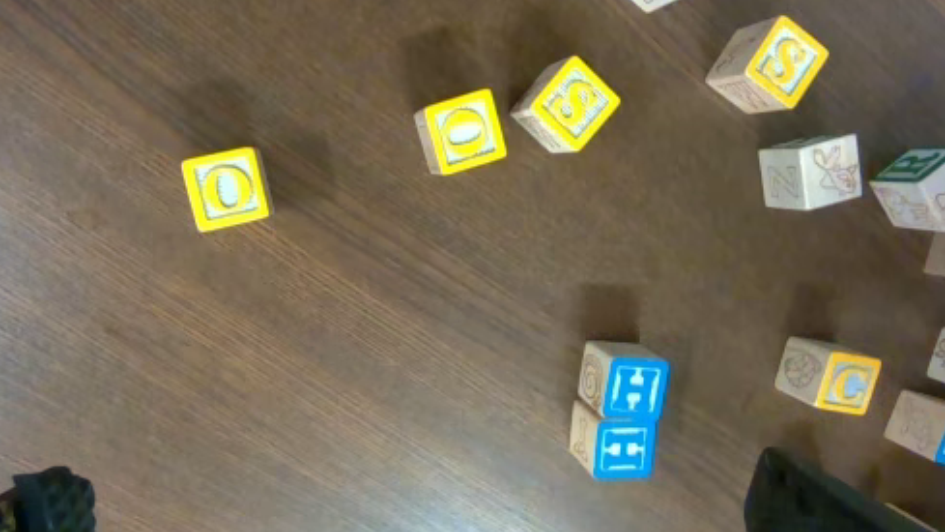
[request] Work out how far left or right the wooden block located at [810, 167] is from the claw.
(A) 19 centimeters to the left
(B) 19 centimeters to the right
[reply] B
[request] Guess how far the wooden block located at [810, 167] is from the lens.
(A) 19 centimeters
(B) 29 centimeters
[reply] B
